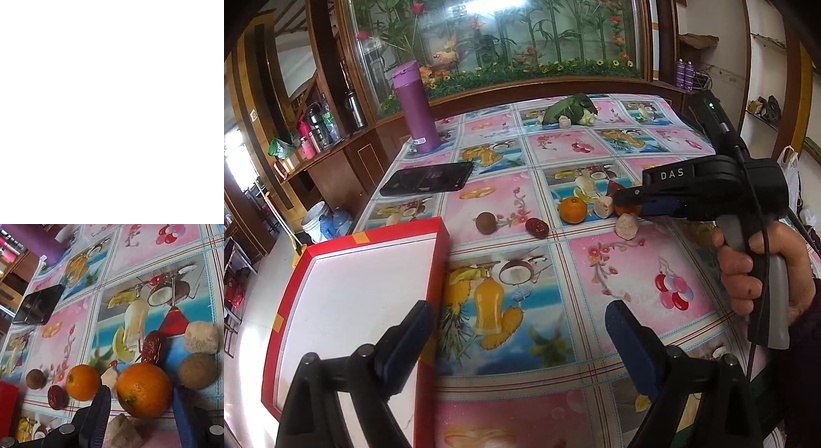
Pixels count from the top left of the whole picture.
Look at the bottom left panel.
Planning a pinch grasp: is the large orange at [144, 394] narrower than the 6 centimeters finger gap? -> Yes.
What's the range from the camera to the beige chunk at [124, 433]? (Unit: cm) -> 11.5 centimeters.
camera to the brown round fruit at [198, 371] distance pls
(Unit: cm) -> 11.3 centimeters.
